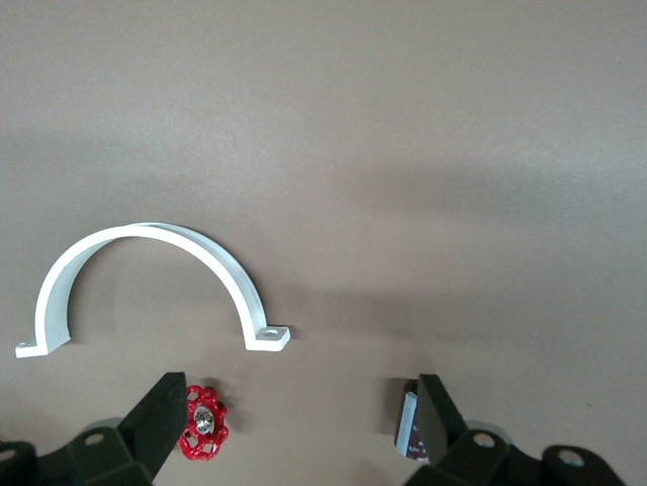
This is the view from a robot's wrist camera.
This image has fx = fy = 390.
Operator: Find the gripper displacement, left-right and up-down in the camera view, that aligns it with the red valve wheel seen at (202, 423). Reply in plain English.
Robot: 7.7 centimeters to the left and 7.2 centimeters down, roughly.
Operator: Relative to the gripper's current aim, how far over and up or down is the white pipe clamp seen at (153, 231)? Reply in plain English.
Robot: I'd say 10.6 centimeters to the left and 6.4 centimeters up.
Operator: How far does the hand have to reach forward to get level with the red valve wheel seen at (202, 423)? Reply in plain English.
Robot: Roughly 10.5 centimeters.
Operator: How far forward must the end effector still travel before its fingertips draw even with the white pipe clamp seen at (153, 231)? Reply in plain English.
Robot: Estimated 10.3 centimeters.
